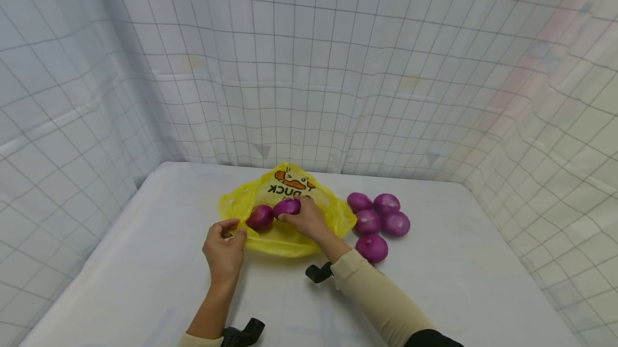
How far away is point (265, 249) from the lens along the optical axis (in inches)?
18.07

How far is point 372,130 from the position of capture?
0.722 meters

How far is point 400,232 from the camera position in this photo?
1.924 ft

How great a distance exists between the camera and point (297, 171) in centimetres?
60.7

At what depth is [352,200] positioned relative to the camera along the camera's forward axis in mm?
648

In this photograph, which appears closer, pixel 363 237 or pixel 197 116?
pixel 363 237

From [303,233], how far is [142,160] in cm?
51.7

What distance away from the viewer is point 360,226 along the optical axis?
0.588 metres

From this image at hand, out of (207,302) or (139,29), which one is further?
(139,29)

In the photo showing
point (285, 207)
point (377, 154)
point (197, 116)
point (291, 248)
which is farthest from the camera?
point (377, 154)

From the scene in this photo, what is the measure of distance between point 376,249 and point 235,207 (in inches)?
12.99

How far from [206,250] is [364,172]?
583 mm

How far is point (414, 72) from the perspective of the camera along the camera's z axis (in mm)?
603

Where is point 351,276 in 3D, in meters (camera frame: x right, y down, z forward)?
(0.055, 0.194, 0.394)

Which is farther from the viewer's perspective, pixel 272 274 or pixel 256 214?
pixel 256 214

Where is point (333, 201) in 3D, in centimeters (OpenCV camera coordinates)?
(3.5, 7.3, 54.6)

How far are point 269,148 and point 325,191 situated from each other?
0.295 meters

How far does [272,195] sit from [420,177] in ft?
1.808

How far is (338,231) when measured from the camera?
0.510 meters

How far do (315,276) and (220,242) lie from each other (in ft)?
0.623

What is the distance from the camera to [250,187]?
530 millimetres

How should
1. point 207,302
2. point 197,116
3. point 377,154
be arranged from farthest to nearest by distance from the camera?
point 377,154 → point 197,116 → point 207,302

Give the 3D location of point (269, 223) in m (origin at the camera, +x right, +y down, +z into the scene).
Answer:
(-0.122, 0.137, 0.570)
